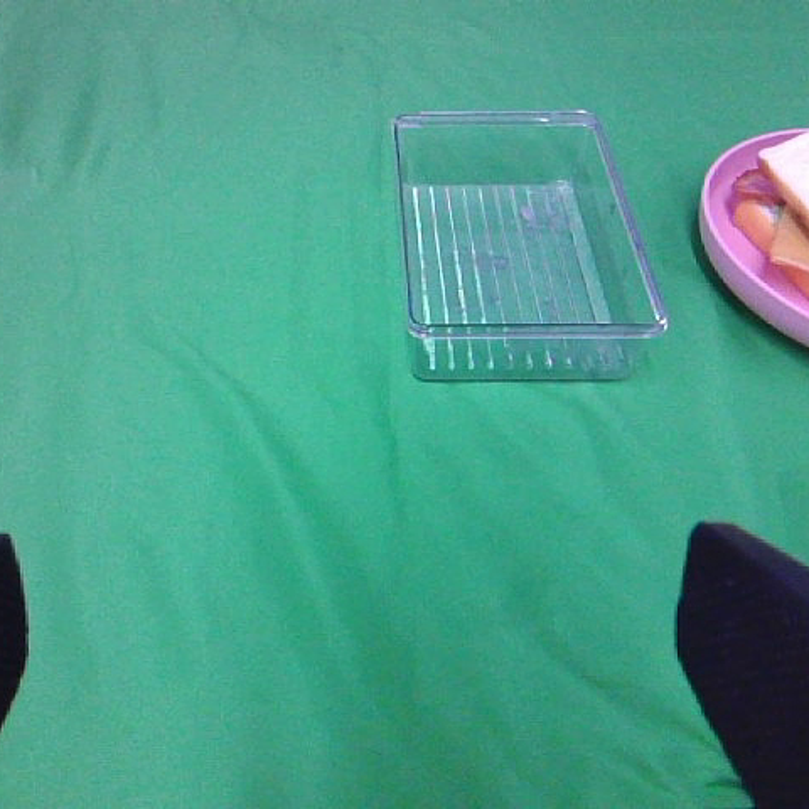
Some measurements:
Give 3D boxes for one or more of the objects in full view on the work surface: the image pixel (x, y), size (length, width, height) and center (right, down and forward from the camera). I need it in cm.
1. clear plastic container: [525, 257]; [19.0, 13.1, 4.4]; [6.5, -10.1, 50.8] cm

